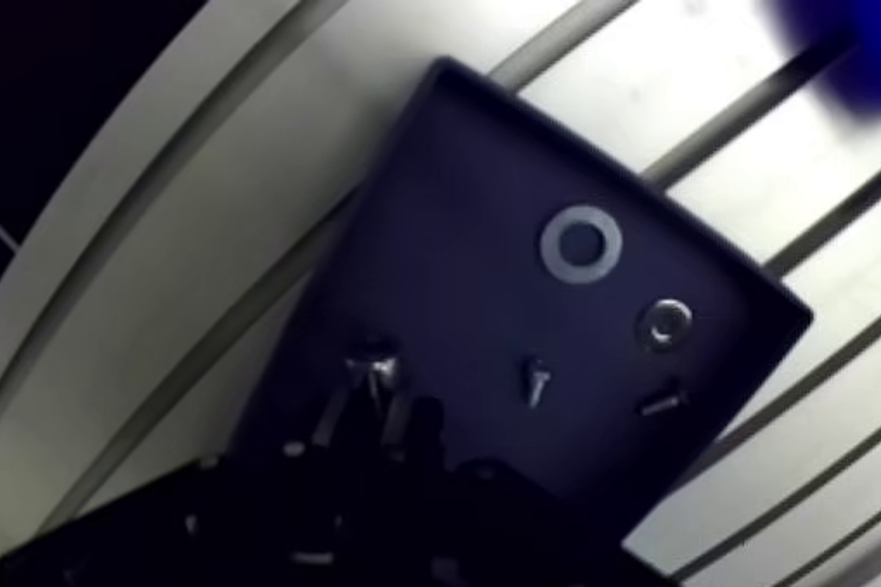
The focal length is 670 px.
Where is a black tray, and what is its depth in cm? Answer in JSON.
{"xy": [435, 281], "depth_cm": 18.9}
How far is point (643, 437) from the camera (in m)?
0.220
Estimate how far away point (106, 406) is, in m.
0.208
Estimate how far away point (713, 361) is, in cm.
20.8
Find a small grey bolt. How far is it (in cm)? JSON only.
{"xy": [539, 376], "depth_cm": 19.9}
